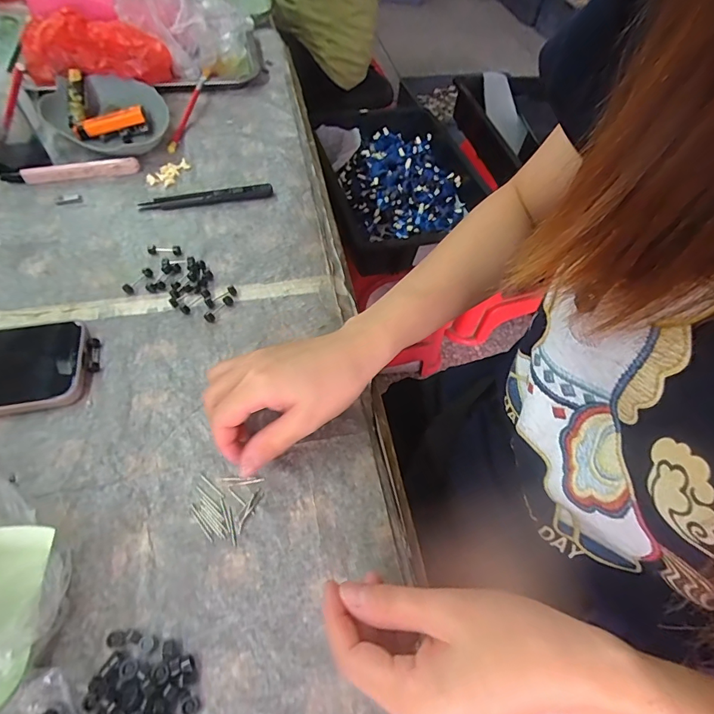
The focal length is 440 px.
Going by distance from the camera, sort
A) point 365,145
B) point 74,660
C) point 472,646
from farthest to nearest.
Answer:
1. point 365,145
2. point 74,660
3. point 472,646

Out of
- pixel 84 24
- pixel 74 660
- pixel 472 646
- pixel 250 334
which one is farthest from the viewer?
pixel 84 24

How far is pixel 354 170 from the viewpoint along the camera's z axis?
89.1cm

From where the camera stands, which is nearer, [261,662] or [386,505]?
[261,662]

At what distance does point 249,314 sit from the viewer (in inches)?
14.93

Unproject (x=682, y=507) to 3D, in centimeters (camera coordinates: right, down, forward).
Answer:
(13.0, 6.0, 17.8)

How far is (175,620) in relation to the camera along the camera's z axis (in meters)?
0.254

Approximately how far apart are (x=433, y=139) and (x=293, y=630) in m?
0.977

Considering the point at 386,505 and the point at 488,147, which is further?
the point at 488,147

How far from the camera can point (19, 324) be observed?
36.0cm

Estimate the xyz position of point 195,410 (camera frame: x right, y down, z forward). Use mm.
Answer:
(-123, 40, 328)

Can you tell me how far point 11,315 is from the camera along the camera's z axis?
1.192 feet

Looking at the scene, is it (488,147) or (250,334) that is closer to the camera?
(250,334)

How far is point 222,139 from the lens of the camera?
0.526m

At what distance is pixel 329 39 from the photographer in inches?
37.99

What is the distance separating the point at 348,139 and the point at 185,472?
0.854 m

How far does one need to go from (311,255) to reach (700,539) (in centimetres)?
35.4

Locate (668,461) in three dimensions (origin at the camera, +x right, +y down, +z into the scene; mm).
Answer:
(130, 43, 185)

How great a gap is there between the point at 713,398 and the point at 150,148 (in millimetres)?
547

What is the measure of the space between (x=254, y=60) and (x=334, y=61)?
47.0 centimetres

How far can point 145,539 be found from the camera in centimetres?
27.6

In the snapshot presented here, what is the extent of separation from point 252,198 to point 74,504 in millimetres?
330

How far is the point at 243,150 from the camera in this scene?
516 mm
